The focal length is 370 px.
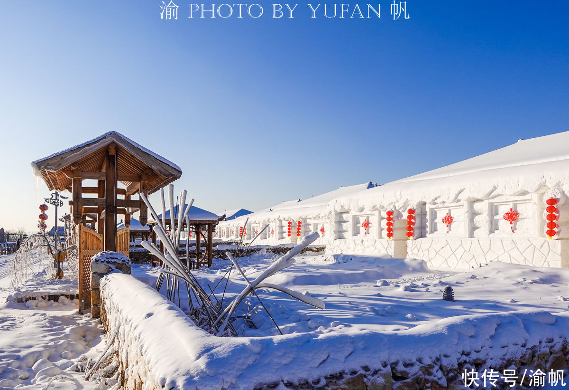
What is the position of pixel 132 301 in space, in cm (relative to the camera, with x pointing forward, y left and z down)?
(351, 144, 101)

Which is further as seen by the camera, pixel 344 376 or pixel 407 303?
pixel 407 303

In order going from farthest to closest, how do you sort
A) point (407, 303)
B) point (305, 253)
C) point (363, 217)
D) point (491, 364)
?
point (305, 253), point (363, 217), point (407, 303), point (491, 364)

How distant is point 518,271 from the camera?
28.0 ft

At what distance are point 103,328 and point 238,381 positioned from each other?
5.06 meters

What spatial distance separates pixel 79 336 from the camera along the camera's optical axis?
17.7ft

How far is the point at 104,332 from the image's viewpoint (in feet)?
18.6

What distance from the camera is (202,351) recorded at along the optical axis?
1.82 metres

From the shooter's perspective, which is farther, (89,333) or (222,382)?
(89,333)

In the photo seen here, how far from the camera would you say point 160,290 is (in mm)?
5453

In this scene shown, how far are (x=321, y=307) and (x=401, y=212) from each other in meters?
12.3

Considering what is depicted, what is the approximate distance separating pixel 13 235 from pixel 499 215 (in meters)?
51.7

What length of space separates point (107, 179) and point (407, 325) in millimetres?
7606

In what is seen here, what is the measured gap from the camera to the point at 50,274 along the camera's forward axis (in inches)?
497

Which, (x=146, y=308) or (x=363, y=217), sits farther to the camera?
(x=363, y=217)

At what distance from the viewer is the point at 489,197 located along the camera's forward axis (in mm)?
10953

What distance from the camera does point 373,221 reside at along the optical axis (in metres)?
15.5

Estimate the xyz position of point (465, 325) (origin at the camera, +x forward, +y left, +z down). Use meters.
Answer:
(2.60, -1.27, 0.91)

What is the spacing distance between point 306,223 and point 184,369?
73.4 ft

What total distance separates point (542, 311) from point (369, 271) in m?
7.46

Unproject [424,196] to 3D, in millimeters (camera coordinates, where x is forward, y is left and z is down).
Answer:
(12953, -4907, 66)

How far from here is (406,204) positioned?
540 inches

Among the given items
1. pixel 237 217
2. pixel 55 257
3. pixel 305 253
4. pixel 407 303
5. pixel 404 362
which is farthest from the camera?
pixel 237 217
